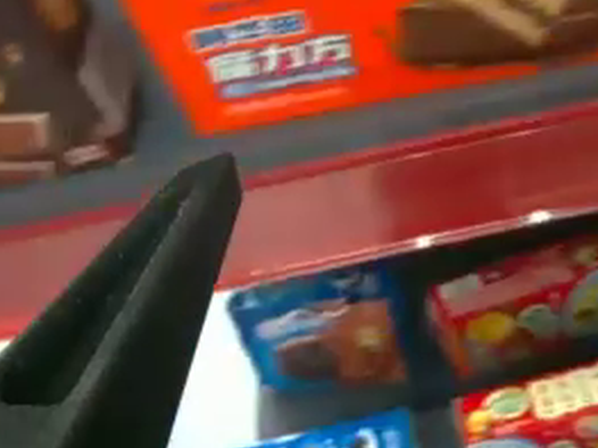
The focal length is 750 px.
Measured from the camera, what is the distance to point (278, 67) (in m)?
0.255

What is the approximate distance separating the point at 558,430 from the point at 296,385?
244mm

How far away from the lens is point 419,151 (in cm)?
24.9

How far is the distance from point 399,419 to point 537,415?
101 mm

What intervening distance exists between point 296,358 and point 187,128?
392 mm

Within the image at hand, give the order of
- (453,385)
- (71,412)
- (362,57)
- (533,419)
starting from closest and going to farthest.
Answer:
1. (71,412)
2. (362,57)
3. (533,419)
4. (453,385)

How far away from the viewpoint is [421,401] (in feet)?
2.067

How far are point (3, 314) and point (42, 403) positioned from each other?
0.735 feet

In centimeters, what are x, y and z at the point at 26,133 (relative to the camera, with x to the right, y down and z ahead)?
(-8.9, -3.1, 27.5)

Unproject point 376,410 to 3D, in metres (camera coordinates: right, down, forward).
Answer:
(0.067, 0.159, 0.634)

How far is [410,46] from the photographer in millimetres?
246

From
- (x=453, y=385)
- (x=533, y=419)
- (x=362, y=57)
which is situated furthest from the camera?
(x=453, y=385)

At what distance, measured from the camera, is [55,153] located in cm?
28.3

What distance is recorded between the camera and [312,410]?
0.655 metres

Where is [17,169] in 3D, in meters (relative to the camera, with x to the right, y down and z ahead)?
(-0.096, -0.019, 0.289)

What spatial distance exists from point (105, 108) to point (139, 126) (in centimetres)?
2.3

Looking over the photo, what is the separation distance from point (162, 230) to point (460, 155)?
155 mm

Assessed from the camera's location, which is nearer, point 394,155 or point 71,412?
point 71,412

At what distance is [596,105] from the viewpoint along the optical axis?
0.236 meters

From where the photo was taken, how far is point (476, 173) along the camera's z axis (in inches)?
9.81

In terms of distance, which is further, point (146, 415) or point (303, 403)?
point (303, 403)

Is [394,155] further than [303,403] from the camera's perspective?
No

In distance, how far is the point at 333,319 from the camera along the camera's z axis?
2.016 ft
